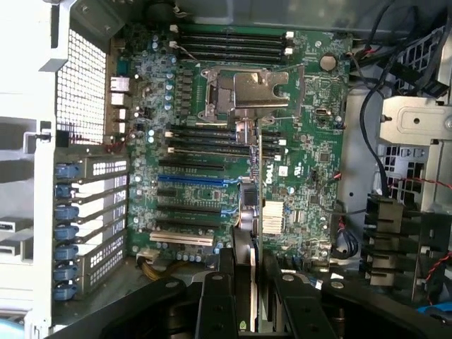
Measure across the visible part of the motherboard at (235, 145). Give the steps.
Actual size ~ 28.8 cm
Edges: (127, 139), (340, 152)
Size in the image = sqrt((340 - 127)**2 + (152 - 139)**2) = 213 px
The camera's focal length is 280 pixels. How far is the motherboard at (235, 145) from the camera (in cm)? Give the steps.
Depth = focal length * actual size / size in the image = 280 * 28.8 / 213 = 37.9 cm
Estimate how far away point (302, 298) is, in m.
0.090
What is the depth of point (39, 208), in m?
0.237
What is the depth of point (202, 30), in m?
0.363
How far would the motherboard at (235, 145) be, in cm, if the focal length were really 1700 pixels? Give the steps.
Depth = focal length * actual size / size in the image = 1700 * 28.8 / 213 = 229.9 cm
